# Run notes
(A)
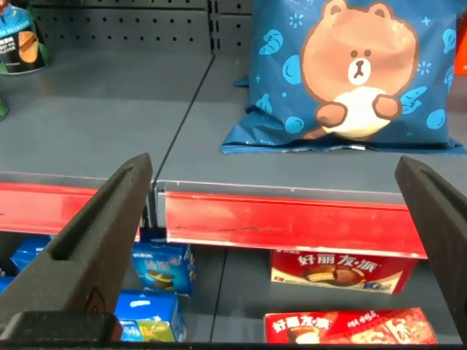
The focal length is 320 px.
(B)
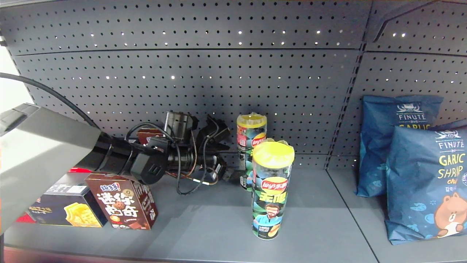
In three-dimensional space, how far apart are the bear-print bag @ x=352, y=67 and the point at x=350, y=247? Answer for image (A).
140 mm.

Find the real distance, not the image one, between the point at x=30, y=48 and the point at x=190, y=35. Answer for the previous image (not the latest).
208 mm.

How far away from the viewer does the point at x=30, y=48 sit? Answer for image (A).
423 mm.

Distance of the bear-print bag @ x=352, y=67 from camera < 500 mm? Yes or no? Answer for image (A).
Yes.

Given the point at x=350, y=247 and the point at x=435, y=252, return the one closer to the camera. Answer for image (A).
The point at x=435, y=252.

